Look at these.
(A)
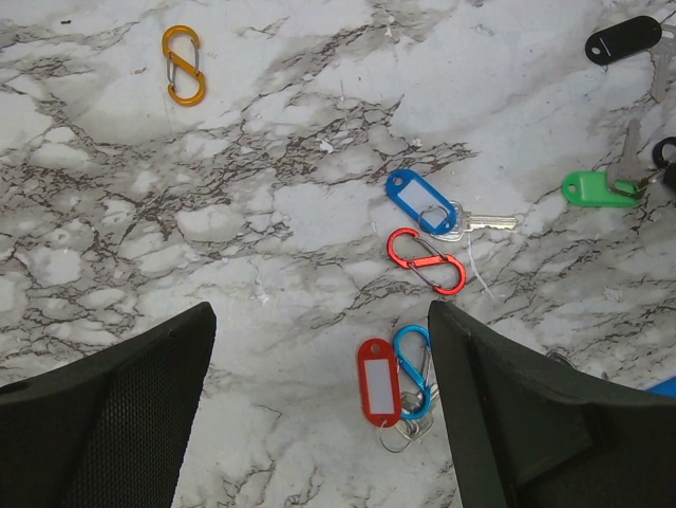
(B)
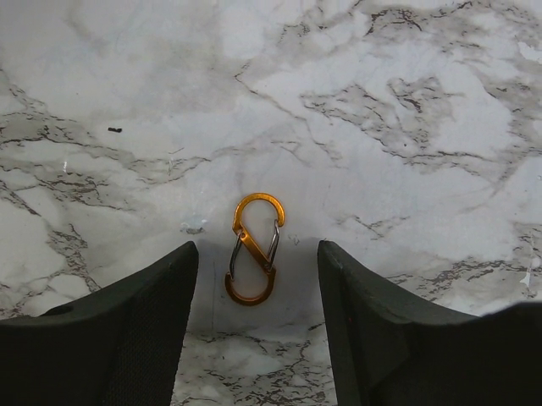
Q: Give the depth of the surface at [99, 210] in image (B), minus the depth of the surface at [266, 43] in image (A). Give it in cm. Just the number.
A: -10.9
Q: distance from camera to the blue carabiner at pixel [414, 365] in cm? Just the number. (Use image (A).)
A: 23.7
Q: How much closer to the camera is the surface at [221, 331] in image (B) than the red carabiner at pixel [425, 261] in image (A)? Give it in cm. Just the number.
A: 8.5
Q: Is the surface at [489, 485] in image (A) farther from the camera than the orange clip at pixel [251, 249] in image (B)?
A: no
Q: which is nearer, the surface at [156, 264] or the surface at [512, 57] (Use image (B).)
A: surface at [156, 264]
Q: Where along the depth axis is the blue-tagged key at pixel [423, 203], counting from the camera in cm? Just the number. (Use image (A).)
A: 24.7
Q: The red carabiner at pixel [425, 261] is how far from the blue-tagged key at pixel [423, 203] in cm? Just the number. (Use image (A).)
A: 3.6
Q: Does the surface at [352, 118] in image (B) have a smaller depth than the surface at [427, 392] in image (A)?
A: yes
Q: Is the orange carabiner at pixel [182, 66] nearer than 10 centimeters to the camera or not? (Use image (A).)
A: no
